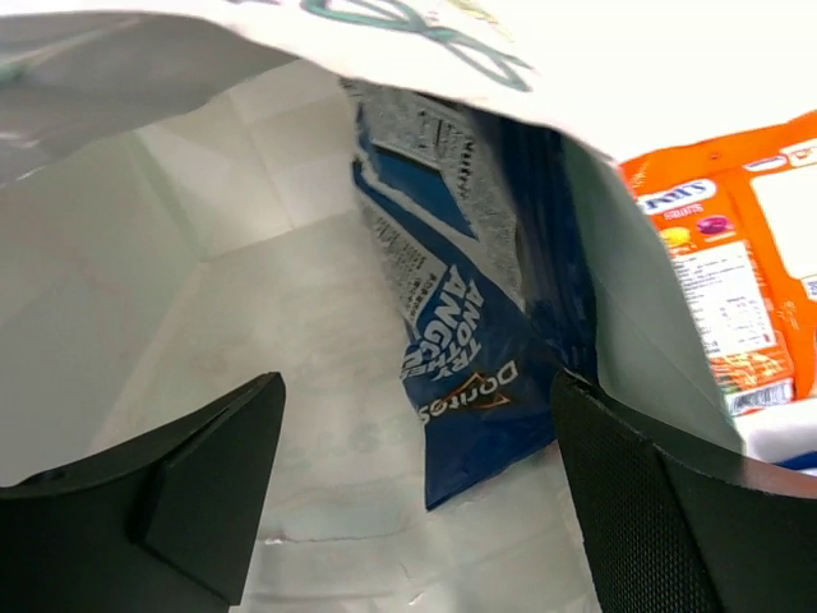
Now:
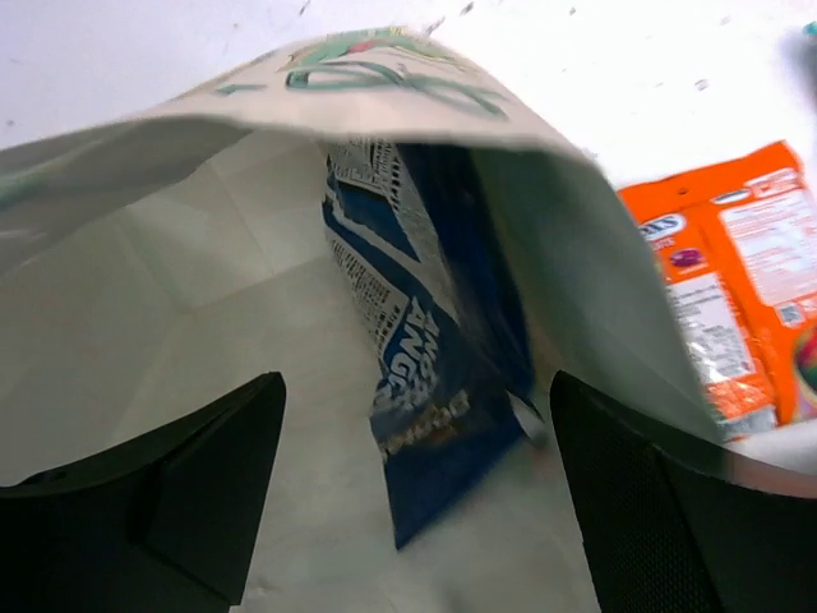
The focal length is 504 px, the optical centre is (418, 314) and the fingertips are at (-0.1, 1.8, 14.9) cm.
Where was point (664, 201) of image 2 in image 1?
[695, 165]
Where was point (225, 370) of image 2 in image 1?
[245, 325]
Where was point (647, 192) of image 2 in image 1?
[678, 156]
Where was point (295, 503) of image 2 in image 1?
[310, 461]
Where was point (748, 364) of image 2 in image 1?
[769, 336]
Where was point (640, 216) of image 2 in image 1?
[668, 181]
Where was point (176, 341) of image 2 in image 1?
[197, 292]
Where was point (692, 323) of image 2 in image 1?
[715, 293]
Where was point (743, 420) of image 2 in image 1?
[759, 393]
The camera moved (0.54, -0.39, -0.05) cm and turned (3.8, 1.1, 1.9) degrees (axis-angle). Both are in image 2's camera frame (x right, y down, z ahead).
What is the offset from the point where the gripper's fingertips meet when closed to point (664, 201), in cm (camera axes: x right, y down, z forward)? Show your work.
Match in image 1: (695, 165)
Lens distortion: small
Corrected for the turn = (695, 165) rotated by (-3.8, -1.1, -1.9) degrees = (673, 193)
Parallax in x = 673 - 664 = 9 px, too small to triangulate
Depth ≈ 31.1 cm
Right of the camera ≈ 15.3 cm
Down from the camera ≈ -7.1 cm
Offset = (right, down, depth) - fingertips = (15.3, -7.1, 31.1) - (-0.1, 1.8, 14.9) = (15.4, -8.9, 16.2) cm
Would the fingertips close on that exact spot? no
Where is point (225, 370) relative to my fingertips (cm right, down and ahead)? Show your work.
Match in image 1: (245, 325)
Lens distortion: small
Corrected for the turn = (245, 325) rotated by (-3.8, -1.1, -1.9) degrees = (234, 365)
Parallax in x = 234 - 225 = 9 px, too small to triangulate
Depth ≈ 34.0 cm
Right of the camera = (x - centre x) × depth / focal length = (225 - 418) × 34.0 / 504 = -13.0 cm
Down from the camera = (y - centre y) × depth / focal length = (370 - 314) × 34.0 / 504 = 3.8 cm
Offset = (right, down, depth) - fingertips = (-13.0, 3.8, 34.0) - (-0.1, 1.8, 14.9) = (-12.9, 2.0, 19.1) cm
Would the fingertips close on that exact spot? no
